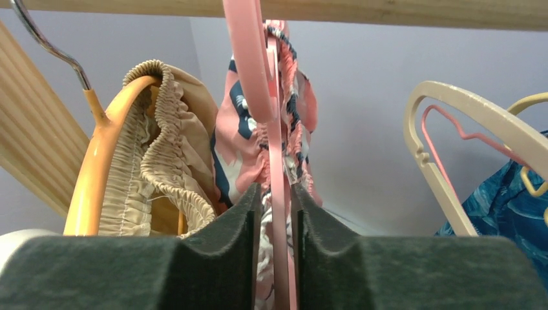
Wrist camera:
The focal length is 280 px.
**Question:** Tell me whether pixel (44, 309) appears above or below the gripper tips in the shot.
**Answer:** In the shot, pixel (44, 309) is below the gripper tips.

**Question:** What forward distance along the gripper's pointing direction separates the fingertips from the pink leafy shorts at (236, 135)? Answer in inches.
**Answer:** The pink leafy shorts at (236, 135) is 1.8 in ahead.

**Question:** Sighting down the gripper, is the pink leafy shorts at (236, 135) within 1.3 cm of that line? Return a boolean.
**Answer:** false

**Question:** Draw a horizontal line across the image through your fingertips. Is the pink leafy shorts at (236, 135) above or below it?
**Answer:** The pink leafy shorts at (236, 135) appears above the fingertips in the image.

